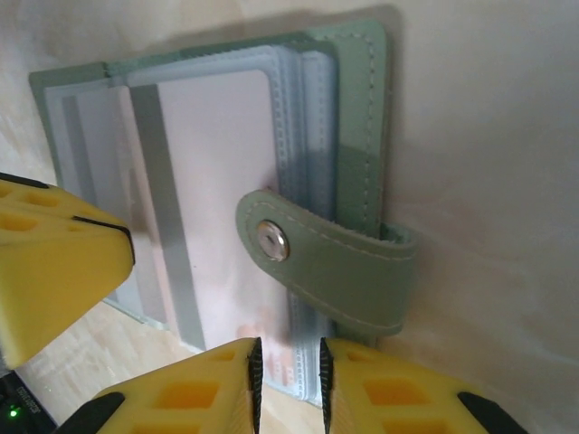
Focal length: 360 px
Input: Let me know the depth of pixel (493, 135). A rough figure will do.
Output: roughly 6 cm
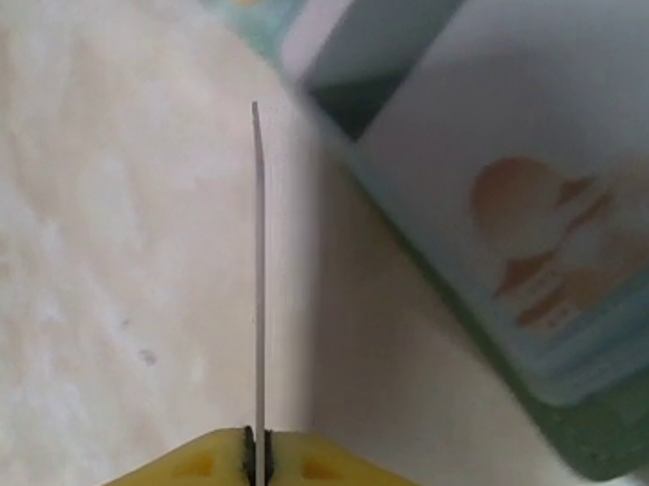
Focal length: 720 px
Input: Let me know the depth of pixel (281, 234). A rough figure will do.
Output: roughly 13 cm
